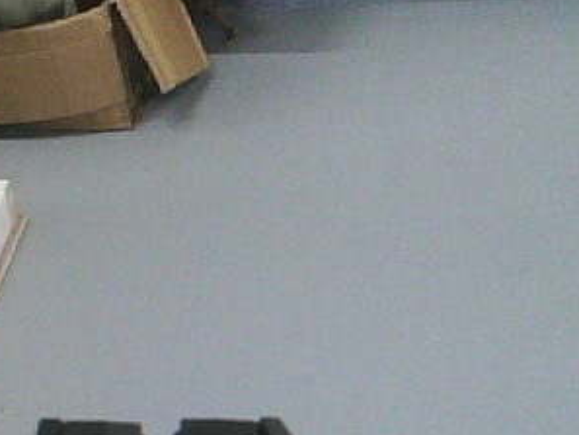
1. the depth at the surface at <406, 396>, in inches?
Maybe 52.5 in.
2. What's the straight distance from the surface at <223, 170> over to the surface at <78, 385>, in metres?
Approximately 0.578 m.
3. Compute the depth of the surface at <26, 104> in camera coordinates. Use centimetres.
183.3 cm, roughly.
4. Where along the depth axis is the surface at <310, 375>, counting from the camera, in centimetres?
Maybe 136.6 cm.
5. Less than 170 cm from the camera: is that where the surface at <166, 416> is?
Yes
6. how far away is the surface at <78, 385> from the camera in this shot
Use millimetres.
That's 1352 mm.
